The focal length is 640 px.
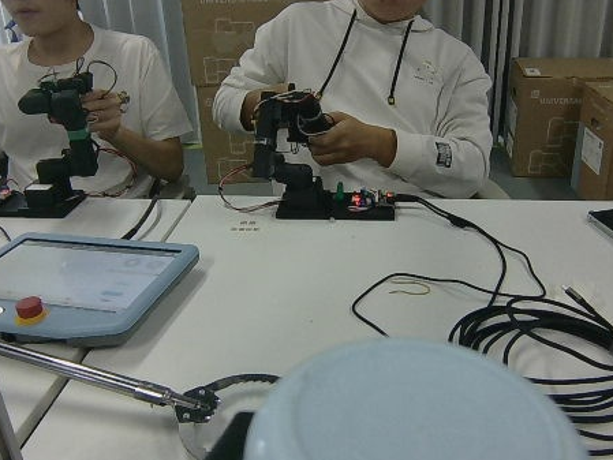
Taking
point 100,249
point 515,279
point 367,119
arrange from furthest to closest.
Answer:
point 367,119
point 100,249
point 515,279

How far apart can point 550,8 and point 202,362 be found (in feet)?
9.35

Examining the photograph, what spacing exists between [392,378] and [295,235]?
87.1 cm

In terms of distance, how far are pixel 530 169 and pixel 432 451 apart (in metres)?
3.02

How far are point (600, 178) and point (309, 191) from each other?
1.87 meters

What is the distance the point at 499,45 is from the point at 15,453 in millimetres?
3017

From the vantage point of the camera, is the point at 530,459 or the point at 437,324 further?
the point at 437,324

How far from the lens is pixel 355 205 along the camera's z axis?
1.05 metres

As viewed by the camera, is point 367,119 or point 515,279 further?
point 367,119

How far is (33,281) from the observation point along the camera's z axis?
854 millimetres

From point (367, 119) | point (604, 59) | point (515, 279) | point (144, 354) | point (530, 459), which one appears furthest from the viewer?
point (604, 59)

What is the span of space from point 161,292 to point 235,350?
0.13m

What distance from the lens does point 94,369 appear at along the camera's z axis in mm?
678

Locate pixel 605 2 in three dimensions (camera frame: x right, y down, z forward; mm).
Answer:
(1423, -1086, 2922)

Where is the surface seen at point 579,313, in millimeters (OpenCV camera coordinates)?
(331, 101, 760)

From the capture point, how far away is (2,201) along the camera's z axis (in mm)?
1127

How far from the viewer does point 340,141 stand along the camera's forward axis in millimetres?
1192

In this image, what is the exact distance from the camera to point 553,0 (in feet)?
9.67

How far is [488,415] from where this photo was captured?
0.395 feet

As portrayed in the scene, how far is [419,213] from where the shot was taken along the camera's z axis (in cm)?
104.2

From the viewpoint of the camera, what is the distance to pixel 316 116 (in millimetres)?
1108

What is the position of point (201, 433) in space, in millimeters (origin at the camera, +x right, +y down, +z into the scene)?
(-102, 199, 634)

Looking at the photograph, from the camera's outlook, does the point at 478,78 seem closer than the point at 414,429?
No
